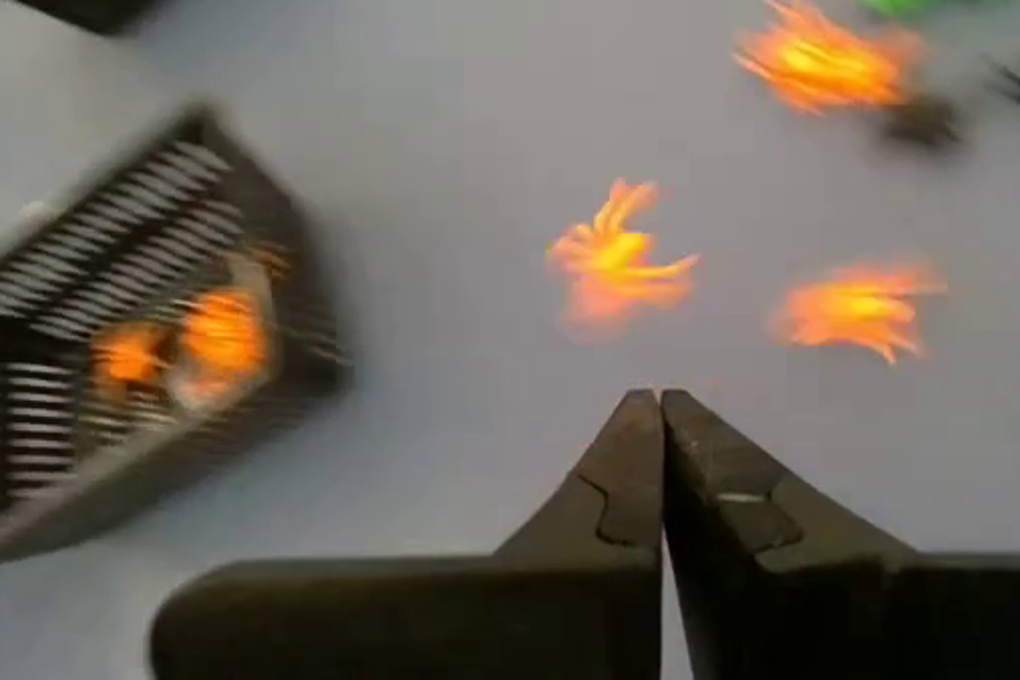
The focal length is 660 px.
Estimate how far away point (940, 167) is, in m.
0.179
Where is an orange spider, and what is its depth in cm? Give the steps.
Position in the image: (827, 69)
Endpoints: (740, 36), (902, 85)
Size in the image = sqrt((902 - 740)^2 + (85 - 36)^2) = 169 px
True size ≈ 5.4 cm
Depth = focal length * true size / size in the image = 660 * 5.4 / 169 = 21.1 cm
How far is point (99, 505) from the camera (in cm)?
20.6
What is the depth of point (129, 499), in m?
0.218
